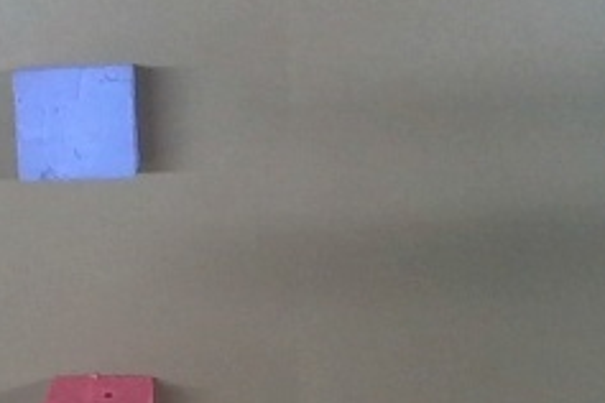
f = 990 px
With 12 o'clock as straight ahead, which is closer to the direction of the purple cube located at [77, 110] for a viewer at the camera looking where it looks: 9 o'clock or 3 o'clock? Format: JSON
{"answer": "9 o'clock"}

If the purple cube located at [77, 110] were knocked straight sideways toward the farther of the photo's left and right edges, which edge would it head for, left or right? Format: JSON
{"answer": "right"}

